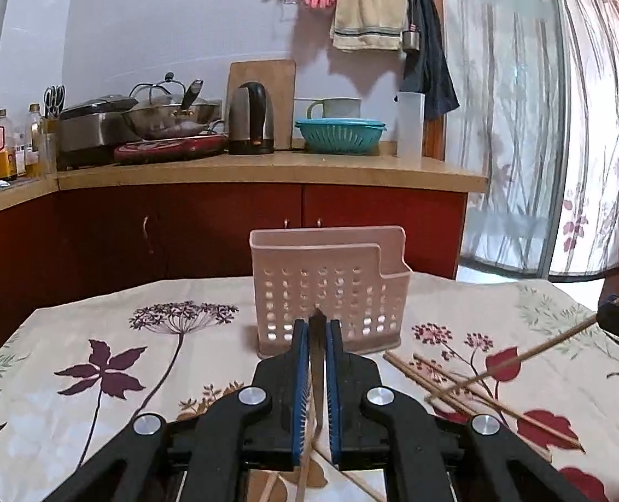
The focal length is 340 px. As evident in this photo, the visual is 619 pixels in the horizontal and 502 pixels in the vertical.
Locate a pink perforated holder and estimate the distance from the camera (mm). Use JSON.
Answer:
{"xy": [328, 298], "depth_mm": 368}

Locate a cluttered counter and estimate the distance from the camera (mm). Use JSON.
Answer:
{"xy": [263, 163], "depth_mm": 740}

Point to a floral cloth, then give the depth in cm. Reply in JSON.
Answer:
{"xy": [45, 386], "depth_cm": 29.0}

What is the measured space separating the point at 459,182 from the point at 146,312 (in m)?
0.654

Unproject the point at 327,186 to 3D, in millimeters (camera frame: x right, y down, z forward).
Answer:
(39, -138, 714)

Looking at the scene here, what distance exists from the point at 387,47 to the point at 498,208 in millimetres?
897

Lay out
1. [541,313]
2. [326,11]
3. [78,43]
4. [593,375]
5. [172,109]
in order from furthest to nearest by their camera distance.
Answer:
[78,43] → [326,11] → [172,109] → [541,313] → [593,375]

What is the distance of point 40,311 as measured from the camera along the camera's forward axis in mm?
445

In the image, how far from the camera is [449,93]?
104.9 centimetres

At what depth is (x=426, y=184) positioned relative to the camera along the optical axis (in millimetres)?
674

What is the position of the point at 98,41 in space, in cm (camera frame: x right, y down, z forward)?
(-100.3, -97.8, 112.2)

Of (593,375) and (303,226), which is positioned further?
(303,226)

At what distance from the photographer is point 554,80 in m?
1.144

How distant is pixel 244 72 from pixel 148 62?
18.18 inches

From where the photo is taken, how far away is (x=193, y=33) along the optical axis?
43.42 inches

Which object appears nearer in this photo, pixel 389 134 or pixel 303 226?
pixel 303 226

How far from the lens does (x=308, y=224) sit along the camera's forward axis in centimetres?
74.9

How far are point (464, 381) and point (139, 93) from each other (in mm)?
1498

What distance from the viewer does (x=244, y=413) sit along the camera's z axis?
6.9cm

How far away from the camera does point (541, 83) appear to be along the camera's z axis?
3.842ft
